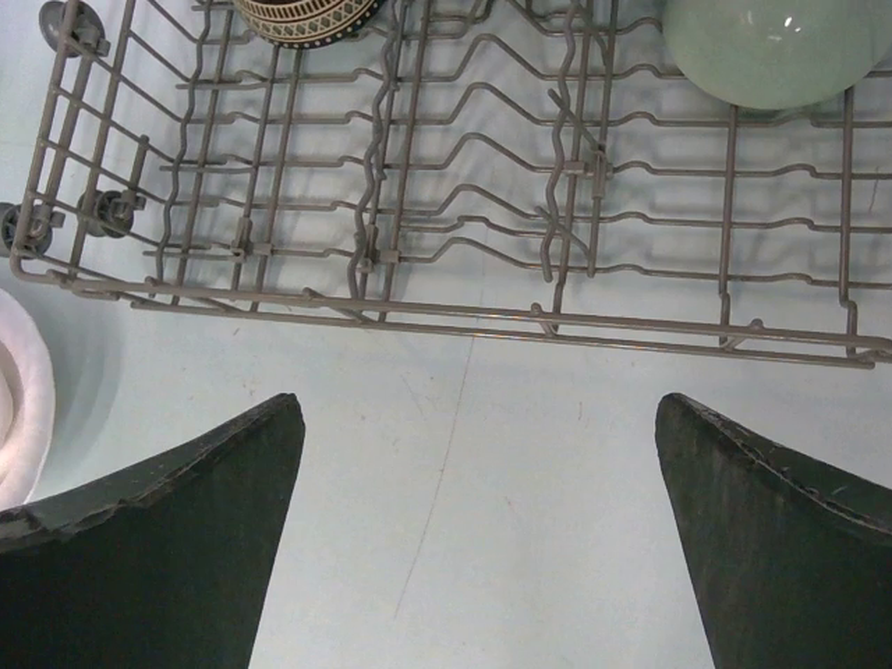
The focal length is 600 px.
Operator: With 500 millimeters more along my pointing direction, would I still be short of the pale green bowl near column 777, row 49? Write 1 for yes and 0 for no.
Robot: 0
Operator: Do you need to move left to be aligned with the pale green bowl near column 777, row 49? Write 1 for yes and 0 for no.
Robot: 0
